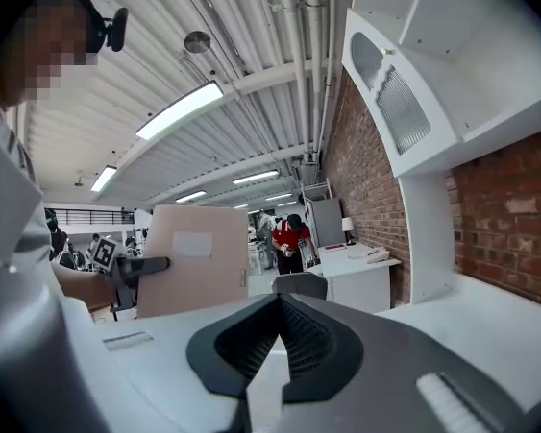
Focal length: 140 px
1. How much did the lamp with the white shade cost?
Can't tell from the photo
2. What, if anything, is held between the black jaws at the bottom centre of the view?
Nothing appears to be held between them.
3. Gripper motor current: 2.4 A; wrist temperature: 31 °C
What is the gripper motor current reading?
The gripper motor current is 2.4 A.
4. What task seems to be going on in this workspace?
It's not clear, but someone seems to be using a hand-held gripper at a white desk.
5. What's the range from the camera to the spot at (192, 259)? Don't use digits.
twenty-seven centimetres
